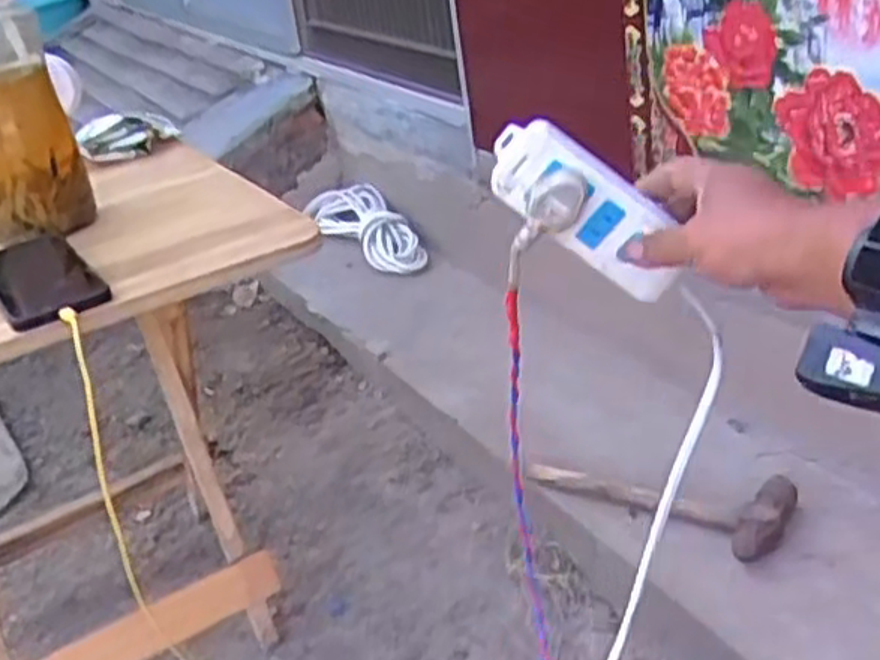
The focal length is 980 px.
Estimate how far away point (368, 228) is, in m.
1.886
